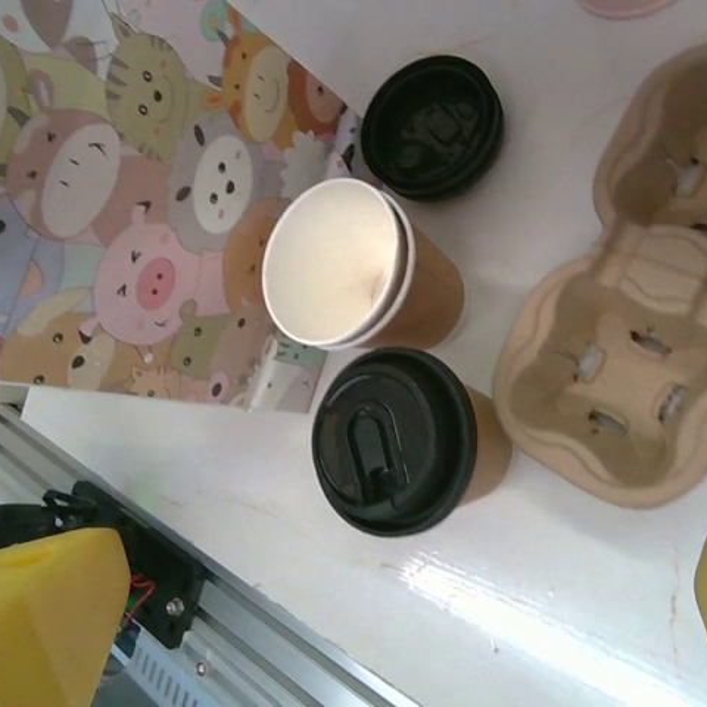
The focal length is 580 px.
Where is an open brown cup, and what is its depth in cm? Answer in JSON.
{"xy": [336, 264], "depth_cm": 34.9}
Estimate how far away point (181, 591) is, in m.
0.45
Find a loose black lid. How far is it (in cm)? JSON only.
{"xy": [435, 124], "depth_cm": 37.3}
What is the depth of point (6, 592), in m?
0.07
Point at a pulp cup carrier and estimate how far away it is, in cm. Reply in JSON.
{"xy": [672, 282], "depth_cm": 25.4}
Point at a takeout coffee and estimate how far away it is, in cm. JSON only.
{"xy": [394, 439], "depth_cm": 25.6}
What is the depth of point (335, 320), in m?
0.35
